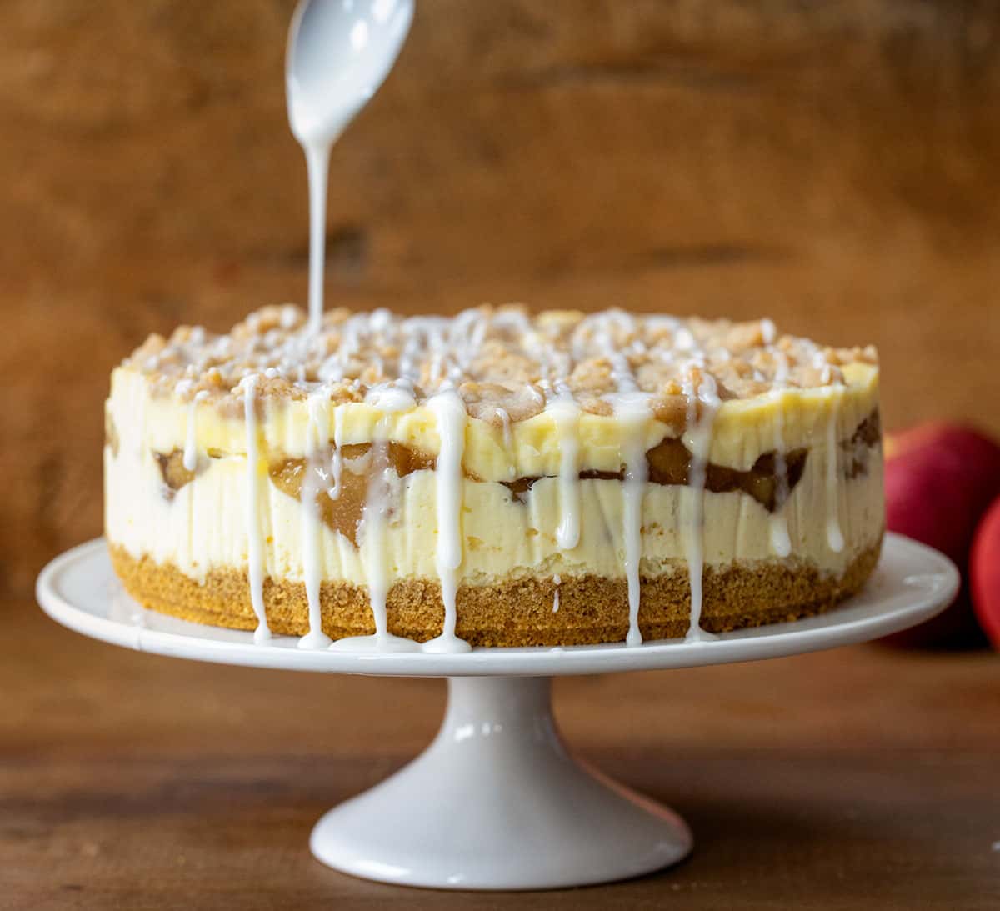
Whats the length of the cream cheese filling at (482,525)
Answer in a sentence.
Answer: End to end, the cream cheese filling at (482,525) spans about 0.221 m.
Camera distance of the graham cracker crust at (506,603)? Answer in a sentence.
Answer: The range from the camera to the graham cracker crust at (506,603) is 0.701 m.
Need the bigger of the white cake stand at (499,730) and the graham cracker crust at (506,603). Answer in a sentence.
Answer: Comparing the white cake stand at (499,730) and the graham cracker crust at (506,603), the one that measures more along its longest axis is the white cake stand.
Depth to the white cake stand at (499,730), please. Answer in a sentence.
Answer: From the lens, the white cake stand at (499,730) is about 0.798 m away.
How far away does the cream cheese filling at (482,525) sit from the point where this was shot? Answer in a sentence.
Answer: The cream cheese filling at (482,525) has a depth from the camera of 0.696 m.
